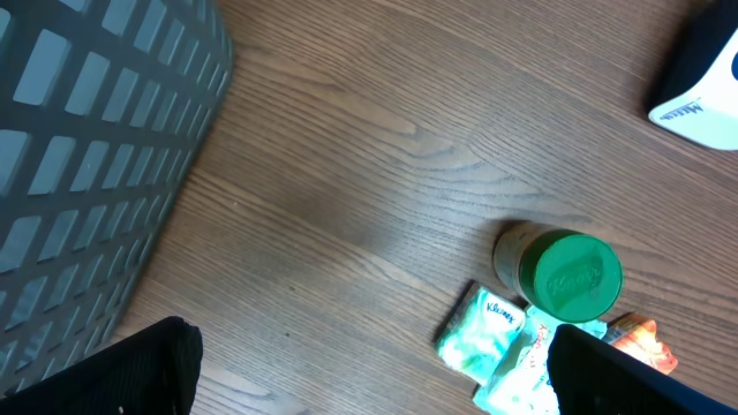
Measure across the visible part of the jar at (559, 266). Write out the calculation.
Actual size ≈ 6.0 cm
Edges: (539, 307), (577, 231)
Size in pixels = √((577 − 539)² + (307 − 231)²) = 85 px
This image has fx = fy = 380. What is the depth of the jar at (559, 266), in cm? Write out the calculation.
Depth = focal length × actual size ÷ size in pixels = 380 × 6.0 ÷ 85 = 26.8 cm
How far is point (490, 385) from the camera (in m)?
0.341
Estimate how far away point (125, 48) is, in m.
0.163
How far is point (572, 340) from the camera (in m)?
0.086
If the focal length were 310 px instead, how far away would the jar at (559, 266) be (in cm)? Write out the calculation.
Depth = focal length × actual size ÷ size in pixels = 310 × 6.0 ÷ 85 = 21.9 cm
